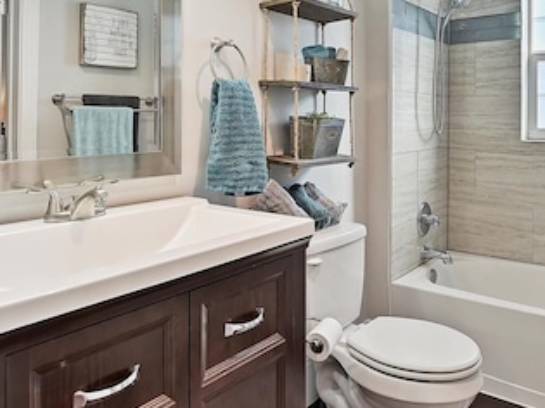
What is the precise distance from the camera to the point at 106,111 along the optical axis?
1530mm

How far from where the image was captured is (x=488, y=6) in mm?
2860

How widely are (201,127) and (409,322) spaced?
3.49 feet

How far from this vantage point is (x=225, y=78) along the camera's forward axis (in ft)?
5.90

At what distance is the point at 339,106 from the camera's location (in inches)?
94.4

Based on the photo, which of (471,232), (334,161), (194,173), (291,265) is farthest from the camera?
(471,232)

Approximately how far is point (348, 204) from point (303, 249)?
45.7 inches

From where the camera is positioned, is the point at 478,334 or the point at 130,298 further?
the point at 478,334

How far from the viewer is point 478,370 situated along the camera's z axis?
171 cm

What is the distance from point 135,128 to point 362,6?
147cm

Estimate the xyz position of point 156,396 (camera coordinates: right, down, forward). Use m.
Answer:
(-0.22, 0.36, 1.08)

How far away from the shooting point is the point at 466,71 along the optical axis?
3010mm

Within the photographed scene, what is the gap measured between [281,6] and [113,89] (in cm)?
74

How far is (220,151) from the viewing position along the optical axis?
67.4 inches

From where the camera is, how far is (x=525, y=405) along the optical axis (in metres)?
2.29

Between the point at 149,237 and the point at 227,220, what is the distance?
226mm

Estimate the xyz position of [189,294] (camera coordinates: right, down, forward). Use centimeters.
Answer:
(-16, 18, 110)

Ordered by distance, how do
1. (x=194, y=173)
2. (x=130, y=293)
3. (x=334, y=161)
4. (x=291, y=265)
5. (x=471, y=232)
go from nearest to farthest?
(x=130, y=293), (x=291, y=265), (x=194, y=173), (x=334, y=161), (x=471, y=232)

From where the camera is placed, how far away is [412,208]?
279 cm

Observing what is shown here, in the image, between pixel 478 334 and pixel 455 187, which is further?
pixel 455 187

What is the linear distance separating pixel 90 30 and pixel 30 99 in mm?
267

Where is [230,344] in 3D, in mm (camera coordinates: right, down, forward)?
(-89, 305, 1225)

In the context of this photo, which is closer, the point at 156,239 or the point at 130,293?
the point at 130,293
